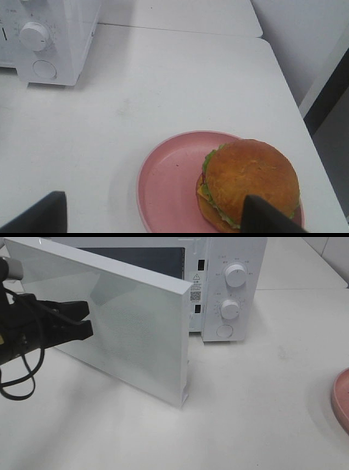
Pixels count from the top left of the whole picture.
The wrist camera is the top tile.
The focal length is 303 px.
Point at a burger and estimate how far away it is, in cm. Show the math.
Pixel: (249, 183)
Edge pixels: (198, 203), (293, 168)
Size in the image = √((293 − 198)² + (203 − 168)²) = 101 px
Actual size ≈ 11.1 cm
Depth = focal length × actual size ÷ size in the image = 303 × 11.1 ÷ 101 = 33.3 cm
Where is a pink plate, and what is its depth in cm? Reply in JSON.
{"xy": [164, 200], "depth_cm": 38.6}
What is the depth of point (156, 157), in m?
0.418
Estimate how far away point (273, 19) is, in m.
0.758
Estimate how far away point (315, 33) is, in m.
0.603
